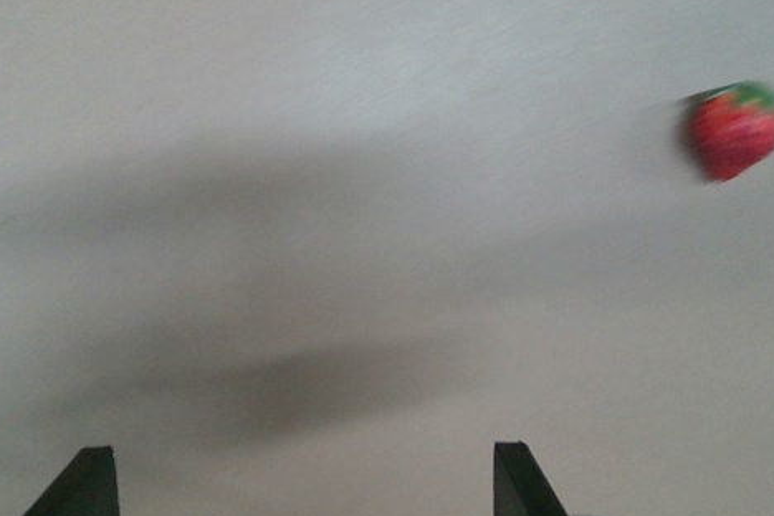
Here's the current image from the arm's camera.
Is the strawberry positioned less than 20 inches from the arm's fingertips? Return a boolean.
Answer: true
